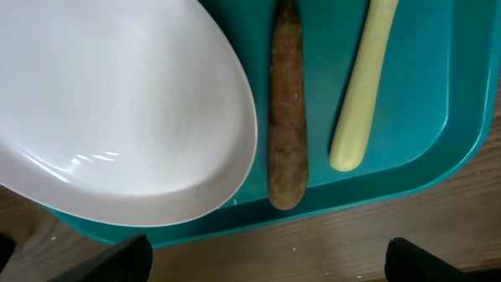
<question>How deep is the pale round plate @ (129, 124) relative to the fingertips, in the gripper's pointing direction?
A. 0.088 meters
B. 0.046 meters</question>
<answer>A</answer>
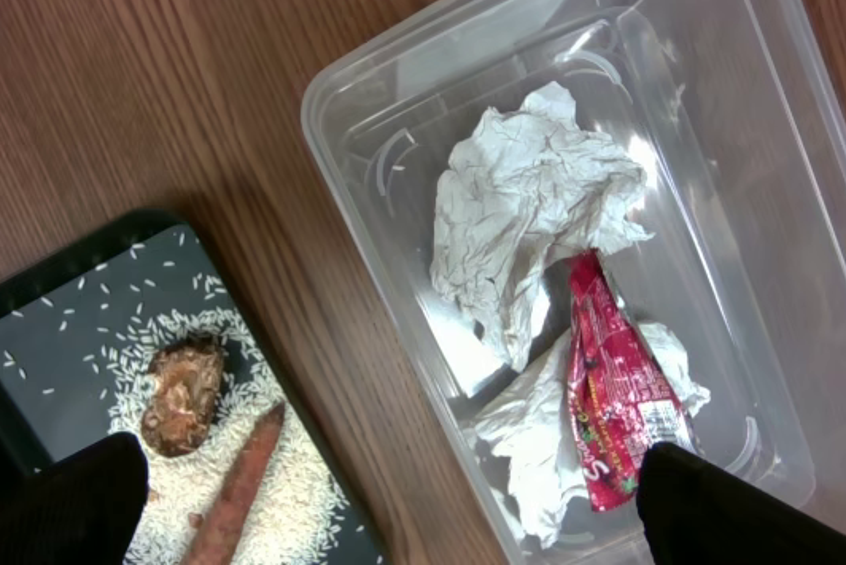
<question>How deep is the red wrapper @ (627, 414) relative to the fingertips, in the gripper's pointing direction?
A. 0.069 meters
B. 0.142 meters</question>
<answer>B</answer>
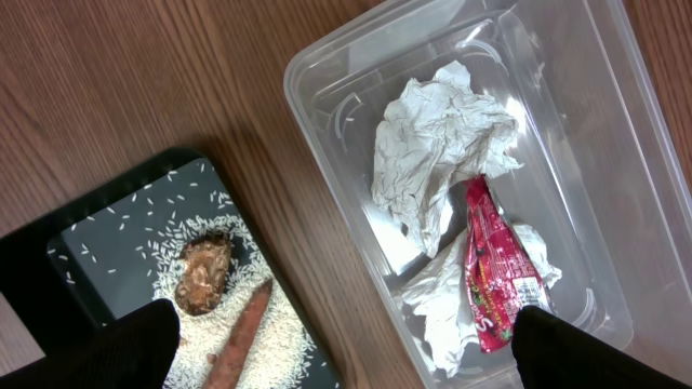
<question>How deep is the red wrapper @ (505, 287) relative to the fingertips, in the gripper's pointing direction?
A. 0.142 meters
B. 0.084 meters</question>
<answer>A</answer>
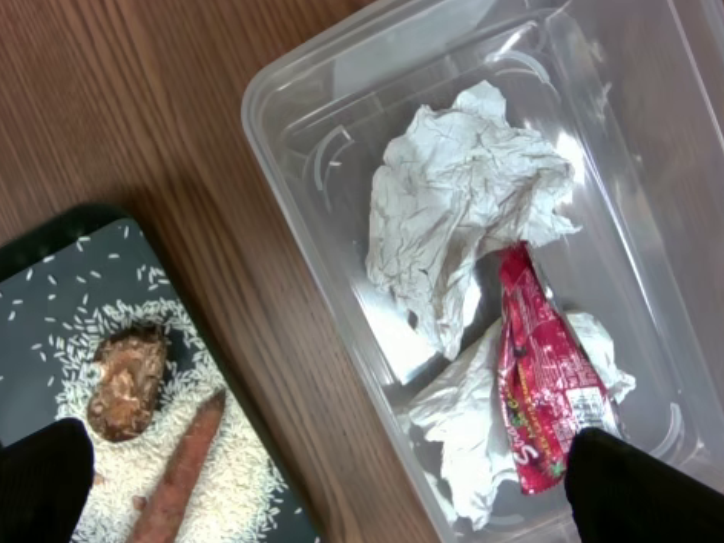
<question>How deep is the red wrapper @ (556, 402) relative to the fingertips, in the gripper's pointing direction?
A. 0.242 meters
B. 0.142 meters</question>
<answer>B</answer>
